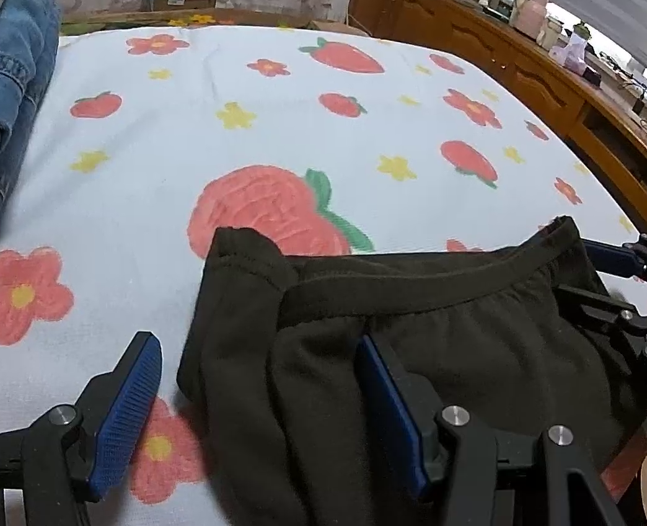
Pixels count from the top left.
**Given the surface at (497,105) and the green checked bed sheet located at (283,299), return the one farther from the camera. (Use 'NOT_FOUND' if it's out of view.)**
NOT_FOUND

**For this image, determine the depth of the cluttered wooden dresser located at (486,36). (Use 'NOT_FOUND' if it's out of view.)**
Roughly 51.3 inches.

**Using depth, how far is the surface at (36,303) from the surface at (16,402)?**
Roughly 1.6 inches.

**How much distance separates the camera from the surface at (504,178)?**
Roughly 10.9 inches.

